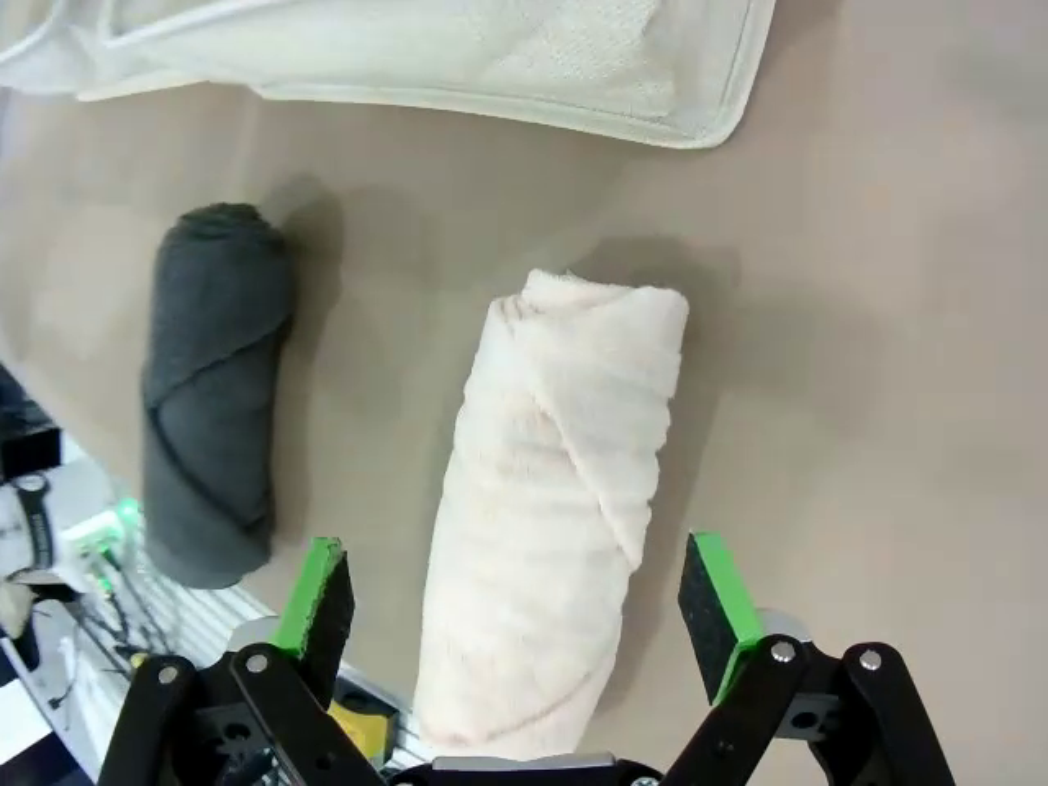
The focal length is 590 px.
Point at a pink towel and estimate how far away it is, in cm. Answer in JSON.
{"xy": [549, 557], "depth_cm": 19.3}
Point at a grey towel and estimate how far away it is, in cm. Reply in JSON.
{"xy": [215, 393], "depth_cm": 25.9}
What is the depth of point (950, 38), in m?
0.158
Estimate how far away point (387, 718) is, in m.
0.500
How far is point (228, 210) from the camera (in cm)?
25.6
